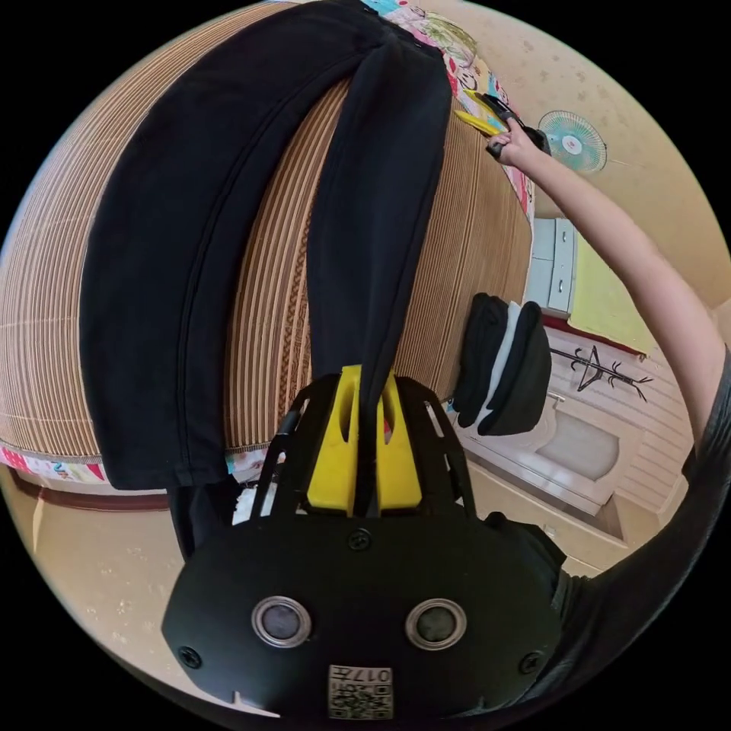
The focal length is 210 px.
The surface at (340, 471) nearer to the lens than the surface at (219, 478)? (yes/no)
yes

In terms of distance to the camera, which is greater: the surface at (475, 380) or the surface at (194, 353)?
the surface at (475, 380)

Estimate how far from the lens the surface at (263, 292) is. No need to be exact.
approx. 17 cm

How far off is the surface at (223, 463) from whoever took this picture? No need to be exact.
approx. 16 cm

